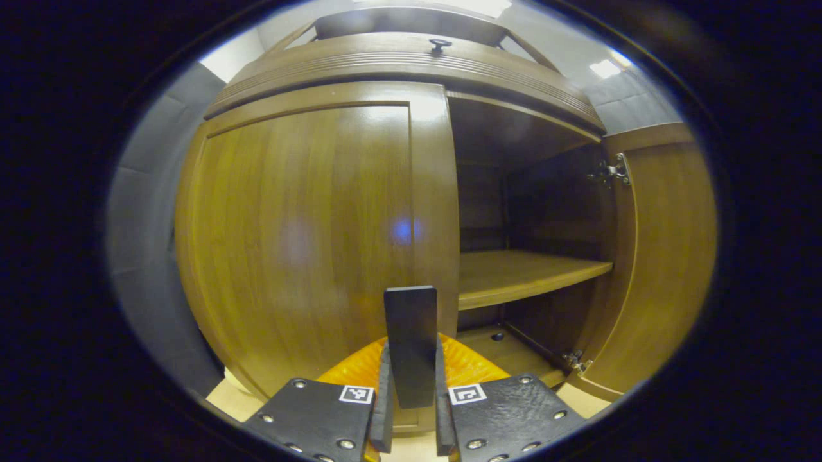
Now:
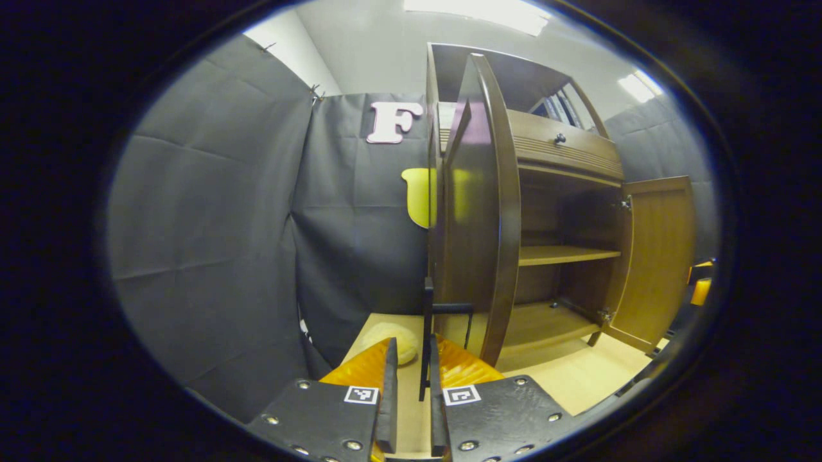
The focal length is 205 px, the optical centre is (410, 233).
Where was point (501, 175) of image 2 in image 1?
moved
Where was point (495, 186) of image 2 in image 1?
moved
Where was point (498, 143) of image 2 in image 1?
moved
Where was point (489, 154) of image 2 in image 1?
moved
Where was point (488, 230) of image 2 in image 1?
moved
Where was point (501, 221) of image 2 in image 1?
moved
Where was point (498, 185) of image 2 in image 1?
moved
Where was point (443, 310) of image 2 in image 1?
moved
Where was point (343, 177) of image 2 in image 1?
hidden
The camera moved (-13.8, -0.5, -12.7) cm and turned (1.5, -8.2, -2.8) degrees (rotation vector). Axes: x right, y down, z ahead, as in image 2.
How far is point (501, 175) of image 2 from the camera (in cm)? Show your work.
In image 1: it moved, so can't triangulate
Estimated depth ~ 9.8 cm
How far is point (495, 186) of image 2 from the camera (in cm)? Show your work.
In image 1: it moved, so can't triangulate
Estimated depth ~ 10.3 cm
